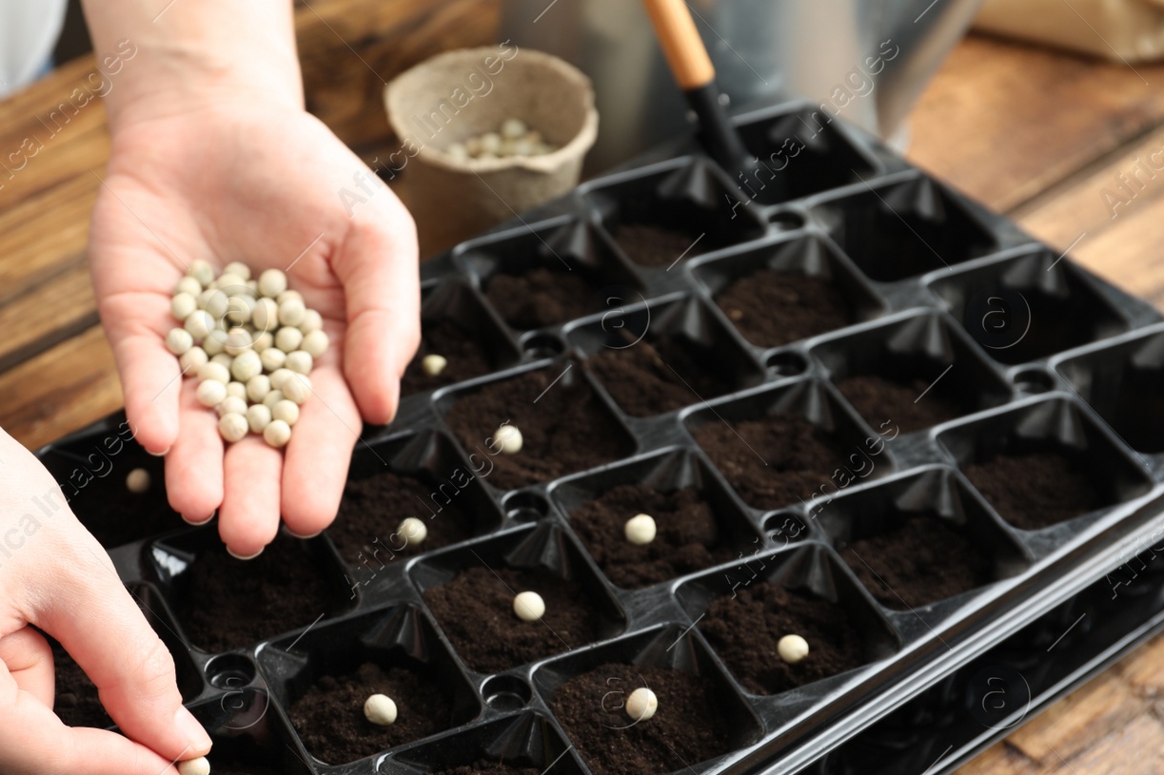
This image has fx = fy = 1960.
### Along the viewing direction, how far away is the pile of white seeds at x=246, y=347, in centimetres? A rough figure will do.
roughly 49 centimetres

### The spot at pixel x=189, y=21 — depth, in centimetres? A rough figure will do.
roughly 52 centimetres

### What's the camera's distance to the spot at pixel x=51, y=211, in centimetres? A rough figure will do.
roughly 57 centimetres

